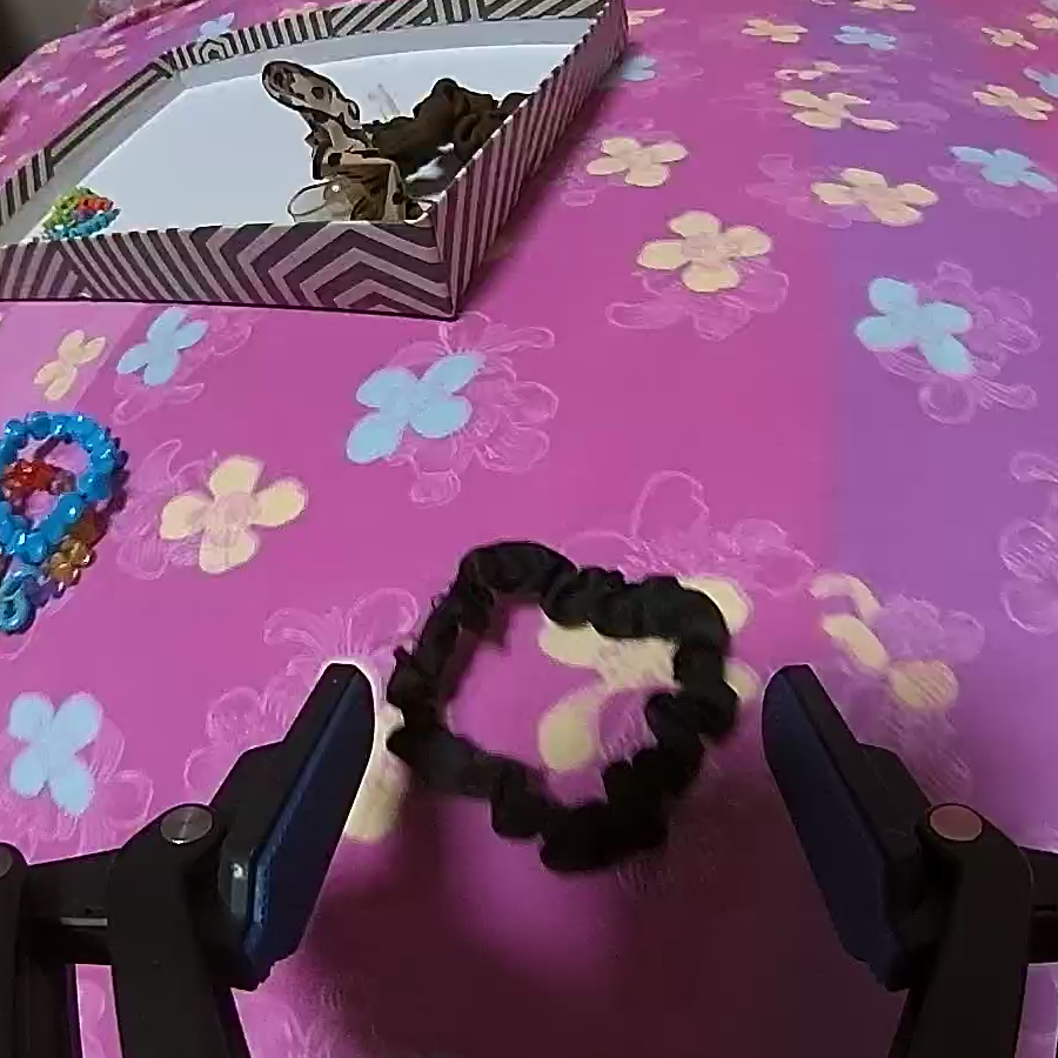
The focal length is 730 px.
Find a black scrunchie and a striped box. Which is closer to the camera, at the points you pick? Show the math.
Black scrunchie: at (597, 834), depth: about 12.0 cm
Striped box: at (349, 266), depth: about 20.4 cm
Comparison: 12.0 < 20.4
Closer to the camera: black scrunchie
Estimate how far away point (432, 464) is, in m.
0.18
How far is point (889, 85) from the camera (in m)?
0.28
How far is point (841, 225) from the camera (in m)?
0.22
